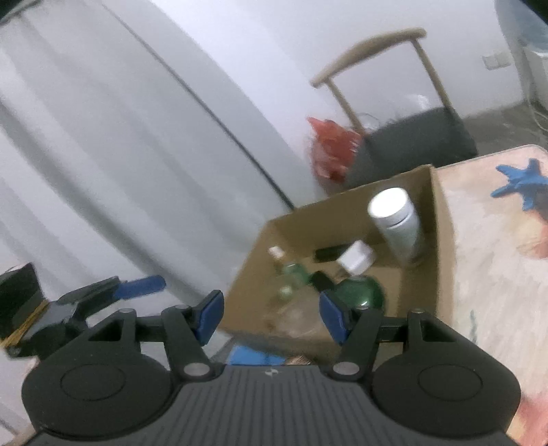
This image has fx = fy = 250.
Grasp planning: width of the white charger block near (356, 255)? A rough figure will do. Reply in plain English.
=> Around 5 centimeters, I'd say.
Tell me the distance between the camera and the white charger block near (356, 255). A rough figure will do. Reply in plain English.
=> About 37 centimeters from the camera.
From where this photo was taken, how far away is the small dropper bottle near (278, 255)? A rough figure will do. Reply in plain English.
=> I'd estimate 41 centimeters.
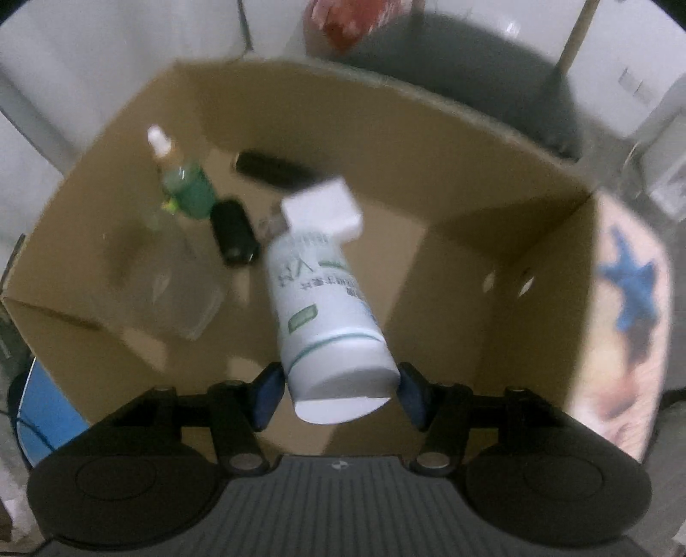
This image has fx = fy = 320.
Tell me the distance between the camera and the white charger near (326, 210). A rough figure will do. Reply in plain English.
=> About 22 centimeters from the camera.
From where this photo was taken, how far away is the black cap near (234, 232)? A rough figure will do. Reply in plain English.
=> I'd estimate 23 centimeters.
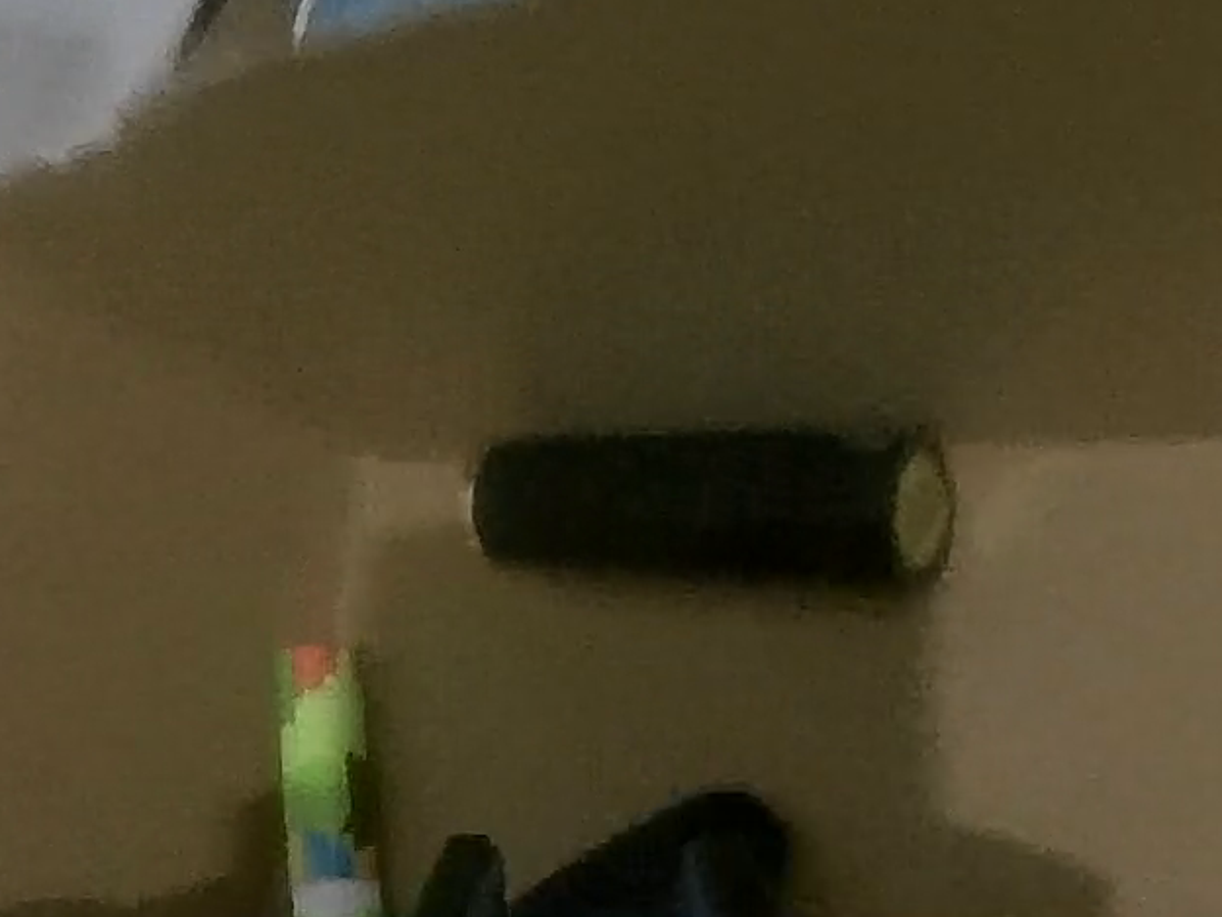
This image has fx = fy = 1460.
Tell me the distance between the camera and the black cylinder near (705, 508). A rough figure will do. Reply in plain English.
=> About 20 centimeters from the camera.
